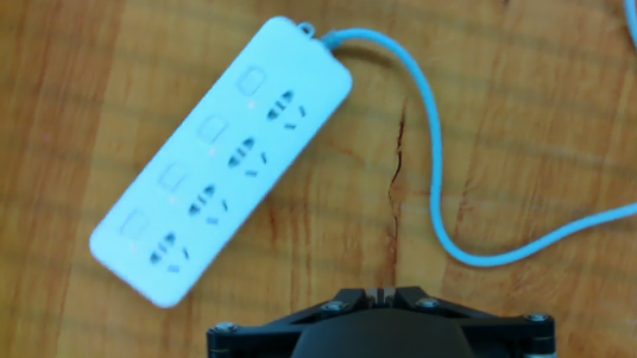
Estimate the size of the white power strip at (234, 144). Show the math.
Physical size: about 21.2 cm
Edge pixels: (125, 280), (319, 41)
Size in the image = sqrt((319 - 125)^2 + (280 - 41)^2) = 308 px
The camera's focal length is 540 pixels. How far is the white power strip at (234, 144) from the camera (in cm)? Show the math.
Distance from the camera = focal length * physical size / size in the image = 540 * 21.2 / 308 = 37.2 cm
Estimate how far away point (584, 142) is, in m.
0.42
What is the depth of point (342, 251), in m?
0.41
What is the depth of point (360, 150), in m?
0.41
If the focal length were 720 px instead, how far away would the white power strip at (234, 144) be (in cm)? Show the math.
Distance from the camera = focal length * physical size / size in the image = 720 * 21.2 / 308 = 49.6 cm
